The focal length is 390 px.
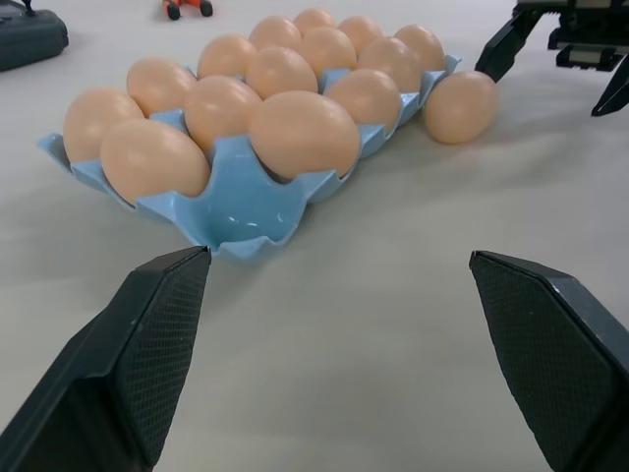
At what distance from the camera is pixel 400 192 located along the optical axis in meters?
0.20

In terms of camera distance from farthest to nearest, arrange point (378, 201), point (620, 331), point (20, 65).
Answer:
point (20, 65), point (378, 201), point (620, 331)

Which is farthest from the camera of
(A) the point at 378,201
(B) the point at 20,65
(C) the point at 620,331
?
(B) the point at 20,65

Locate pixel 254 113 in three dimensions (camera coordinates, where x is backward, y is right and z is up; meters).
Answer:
(-0.170, -0.026, 0.054)

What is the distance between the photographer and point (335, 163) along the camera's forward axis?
156 mm

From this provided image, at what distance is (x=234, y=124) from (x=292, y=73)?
1.96 inches

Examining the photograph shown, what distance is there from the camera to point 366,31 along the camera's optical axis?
0.835 ft

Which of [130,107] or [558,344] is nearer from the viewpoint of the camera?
[558,344]

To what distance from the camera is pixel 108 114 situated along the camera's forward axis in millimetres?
165

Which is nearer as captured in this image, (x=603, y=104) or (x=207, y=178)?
(x=207, y=178)

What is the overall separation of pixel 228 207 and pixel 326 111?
0.06 meters

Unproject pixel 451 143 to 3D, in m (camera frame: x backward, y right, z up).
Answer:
(-0.229, 0.081, 0.056)

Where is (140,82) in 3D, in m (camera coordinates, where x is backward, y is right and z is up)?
(-0.184, -0.083, 0.074)

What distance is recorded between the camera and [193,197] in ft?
0.50

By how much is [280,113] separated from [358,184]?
6.3 cm

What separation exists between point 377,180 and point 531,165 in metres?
0.09

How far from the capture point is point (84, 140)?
0.531 ft

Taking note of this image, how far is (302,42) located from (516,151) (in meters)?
0.14

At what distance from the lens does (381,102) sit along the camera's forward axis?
0.592 ft

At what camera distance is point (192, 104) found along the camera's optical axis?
16.7 cm

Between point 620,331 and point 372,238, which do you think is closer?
point 620,331

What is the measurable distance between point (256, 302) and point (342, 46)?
165mm

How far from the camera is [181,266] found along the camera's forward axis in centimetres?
8.2
